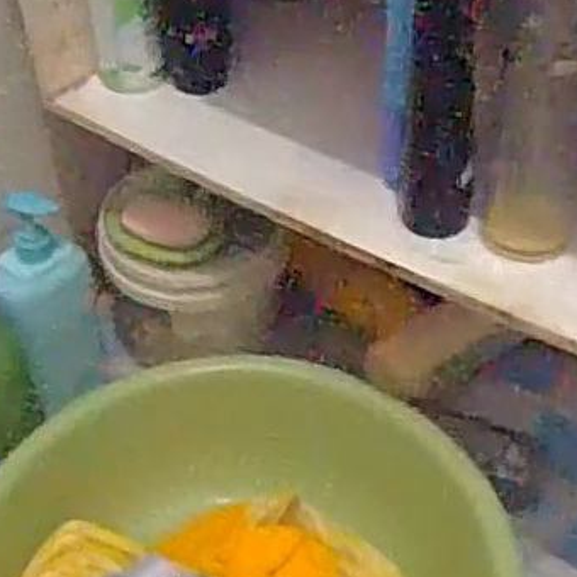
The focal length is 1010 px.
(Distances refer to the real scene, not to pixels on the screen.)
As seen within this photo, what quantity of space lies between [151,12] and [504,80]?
0.303m

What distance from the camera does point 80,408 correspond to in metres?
0.796

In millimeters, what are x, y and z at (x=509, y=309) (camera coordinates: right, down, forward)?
(140, 13, 640)

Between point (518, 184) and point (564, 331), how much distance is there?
0.334 ft

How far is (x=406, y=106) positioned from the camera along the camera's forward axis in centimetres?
67.1

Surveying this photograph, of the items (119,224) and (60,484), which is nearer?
(60,484)

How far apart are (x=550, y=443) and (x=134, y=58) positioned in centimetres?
51.3

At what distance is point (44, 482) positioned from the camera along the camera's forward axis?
0.783m

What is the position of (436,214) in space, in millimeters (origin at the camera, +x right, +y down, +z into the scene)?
(103, -51, 700)

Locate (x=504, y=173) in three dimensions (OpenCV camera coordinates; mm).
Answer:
(140, -74, 657)

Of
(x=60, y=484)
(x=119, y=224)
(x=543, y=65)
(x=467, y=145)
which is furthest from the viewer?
(x=119, y=224)

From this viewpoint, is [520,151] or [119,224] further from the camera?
[119,224]

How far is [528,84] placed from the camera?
0.618 m

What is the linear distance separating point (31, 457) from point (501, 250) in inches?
15.34

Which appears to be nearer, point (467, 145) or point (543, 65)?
point (543, 65)

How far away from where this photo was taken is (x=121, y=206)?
92.9 cm

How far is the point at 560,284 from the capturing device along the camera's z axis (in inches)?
25.40

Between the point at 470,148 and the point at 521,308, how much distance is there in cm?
11.1

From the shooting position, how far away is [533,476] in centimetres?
93.5

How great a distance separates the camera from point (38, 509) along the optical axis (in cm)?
78.1

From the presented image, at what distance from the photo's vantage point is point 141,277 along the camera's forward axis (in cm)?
91.7

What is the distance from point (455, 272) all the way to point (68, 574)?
14.92 inches

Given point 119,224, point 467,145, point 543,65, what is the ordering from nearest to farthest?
point 543,65 < point 467,145 < point 119,224
